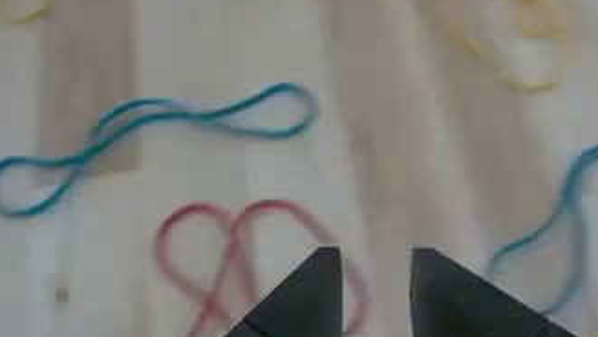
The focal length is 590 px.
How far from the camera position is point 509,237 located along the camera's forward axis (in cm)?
23.4

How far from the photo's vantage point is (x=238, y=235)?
9.52 inches

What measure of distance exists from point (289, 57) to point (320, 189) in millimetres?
69

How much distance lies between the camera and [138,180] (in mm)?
255

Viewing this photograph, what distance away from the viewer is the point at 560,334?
0.071 m

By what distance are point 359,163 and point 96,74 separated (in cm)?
13.1

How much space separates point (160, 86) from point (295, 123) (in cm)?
6.6

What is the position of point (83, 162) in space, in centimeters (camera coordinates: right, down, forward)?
(-9.3, -0.3, 26.1)

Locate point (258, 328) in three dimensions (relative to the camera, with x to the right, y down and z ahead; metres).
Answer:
(-0.005, 0.020, 0.073)

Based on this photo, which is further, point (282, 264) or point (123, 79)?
point (123, 79)

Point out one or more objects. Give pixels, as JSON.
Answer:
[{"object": "red band", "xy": [238, 257]}]

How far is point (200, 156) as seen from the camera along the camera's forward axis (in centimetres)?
25.9

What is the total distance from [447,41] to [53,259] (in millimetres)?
196

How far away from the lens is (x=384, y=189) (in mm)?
246

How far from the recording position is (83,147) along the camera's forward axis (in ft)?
0.868

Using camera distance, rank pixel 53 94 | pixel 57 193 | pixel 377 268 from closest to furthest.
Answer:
pixel 377 268, pixel 57 193, pixel 53 94

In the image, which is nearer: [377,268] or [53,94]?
[377,268]

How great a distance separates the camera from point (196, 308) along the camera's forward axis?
0.230m
